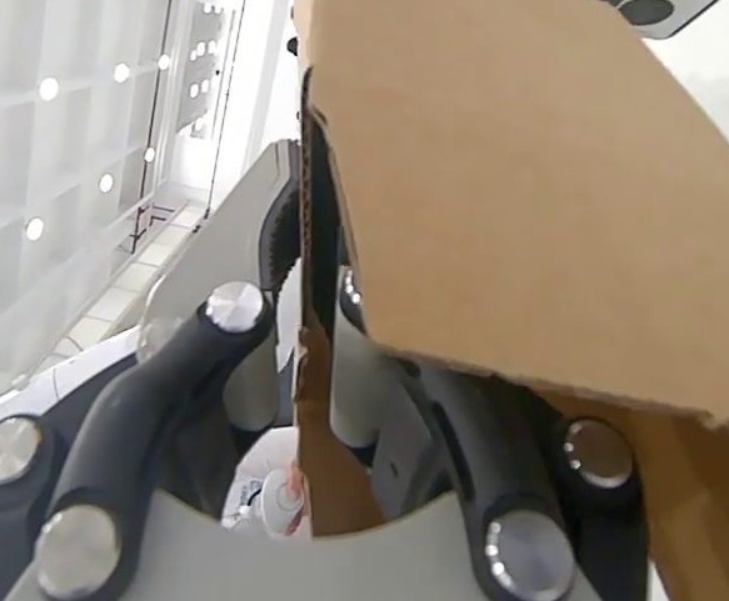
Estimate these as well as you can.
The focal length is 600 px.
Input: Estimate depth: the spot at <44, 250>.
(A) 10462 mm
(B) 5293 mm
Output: B
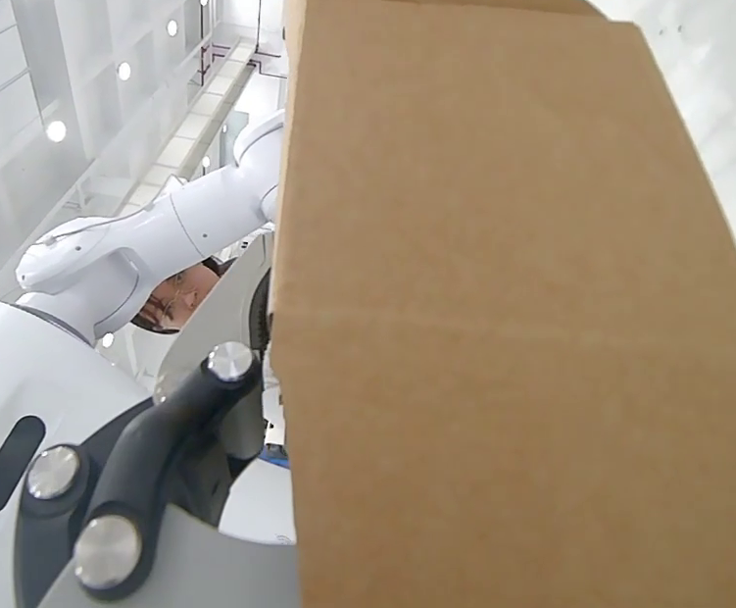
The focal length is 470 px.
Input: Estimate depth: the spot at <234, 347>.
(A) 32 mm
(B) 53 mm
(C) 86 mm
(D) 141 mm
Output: C
